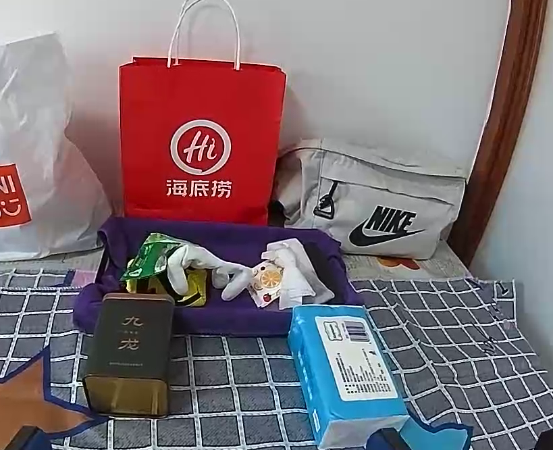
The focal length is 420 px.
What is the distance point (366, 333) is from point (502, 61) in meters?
0.689

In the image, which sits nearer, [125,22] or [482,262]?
[125,22]

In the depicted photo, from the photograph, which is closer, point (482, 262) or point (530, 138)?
point (530, 138)

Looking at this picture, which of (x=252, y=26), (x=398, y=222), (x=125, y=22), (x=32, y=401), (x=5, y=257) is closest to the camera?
(x=32, y=401)

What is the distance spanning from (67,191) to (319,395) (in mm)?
404

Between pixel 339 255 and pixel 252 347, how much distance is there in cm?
21.5

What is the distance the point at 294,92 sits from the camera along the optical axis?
2.316ft

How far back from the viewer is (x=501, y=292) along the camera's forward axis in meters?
0.708

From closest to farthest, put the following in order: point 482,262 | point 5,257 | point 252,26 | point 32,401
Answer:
point 32,401 → point 5,257 → point 252,26 → point 482,262

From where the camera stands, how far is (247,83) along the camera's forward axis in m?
0.559

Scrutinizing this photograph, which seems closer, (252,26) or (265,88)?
(265,88)

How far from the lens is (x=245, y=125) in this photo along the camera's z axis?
1.920ft

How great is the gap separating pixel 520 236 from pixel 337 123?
440 mm

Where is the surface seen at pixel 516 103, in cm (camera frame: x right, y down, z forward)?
(50.7, -28.1, 74.6)

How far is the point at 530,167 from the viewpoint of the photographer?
74.3 centimetres

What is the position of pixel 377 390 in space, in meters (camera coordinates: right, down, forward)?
(0.103, 0.156, 0.375)

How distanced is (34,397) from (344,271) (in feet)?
1.458

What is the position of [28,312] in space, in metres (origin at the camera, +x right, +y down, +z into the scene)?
(-0.311, 0.100, 0.448)

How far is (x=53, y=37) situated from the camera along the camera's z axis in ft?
1.335

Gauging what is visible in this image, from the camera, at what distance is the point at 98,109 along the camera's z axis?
629 millimetres

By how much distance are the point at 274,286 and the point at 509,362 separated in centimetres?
37.6

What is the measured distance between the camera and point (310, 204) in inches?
26.76

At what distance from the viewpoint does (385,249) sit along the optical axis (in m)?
0.709
